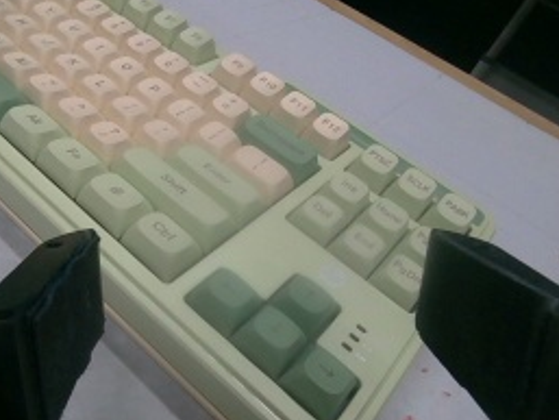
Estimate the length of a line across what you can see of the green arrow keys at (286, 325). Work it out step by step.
Real size ≈ 5.4 cm
Opposite edges: (224, 268), (355, 388)
Size in pixels = √((355 − 224)² + (388 − 268)²) = 178 px
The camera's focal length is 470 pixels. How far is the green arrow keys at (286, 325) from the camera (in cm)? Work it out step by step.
Distance = focal length × real size ÷ size in pixels = 470 × 5.4 ÷ 178 = 14.3 cm
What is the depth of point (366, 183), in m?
0.206
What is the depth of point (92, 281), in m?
0.093
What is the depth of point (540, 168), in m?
0.334
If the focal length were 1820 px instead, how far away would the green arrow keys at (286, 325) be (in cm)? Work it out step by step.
Distance = focal length × real size ÷ size in pixels = 1820 × 5.4 ÷ 178 = 55.2 cm
